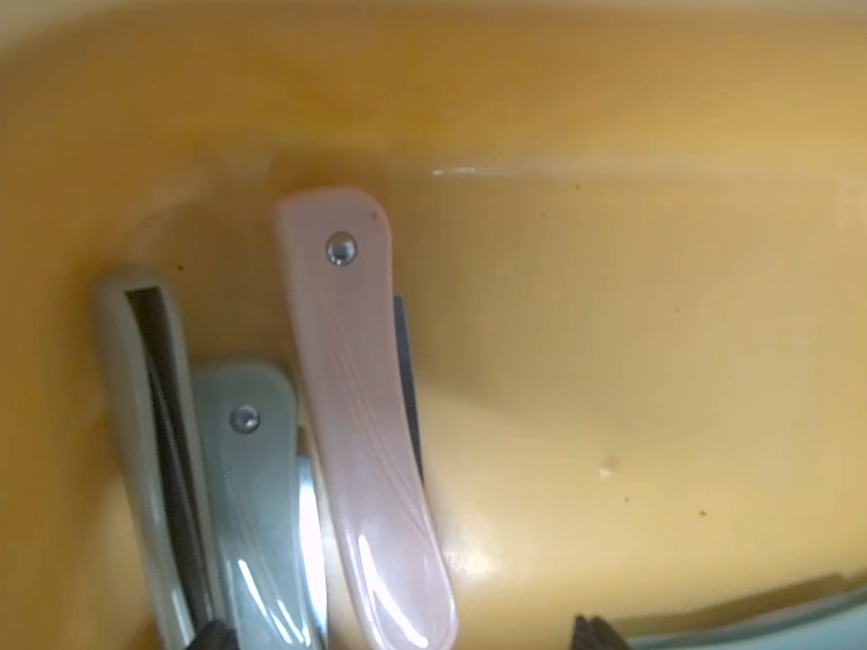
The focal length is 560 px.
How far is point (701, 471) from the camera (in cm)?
13.6
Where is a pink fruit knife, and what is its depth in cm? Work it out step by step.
Position in the image: (359, 443)
Opposite edges: (315, 438), (409, 422)
Size in the image = √((409 − 315)² + (438 − 422)²) = 95 px
Real size ≈ 1.9 cm
Distance from the camera = focal length × real size ÷ size in the image = 560 × 1.9 ÷ 95 = 11.2 cm
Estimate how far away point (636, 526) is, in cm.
13.7
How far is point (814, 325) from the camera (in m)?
0.132
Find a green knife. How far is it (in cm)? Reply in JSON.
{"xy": [267, 556], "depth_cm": 11.7}
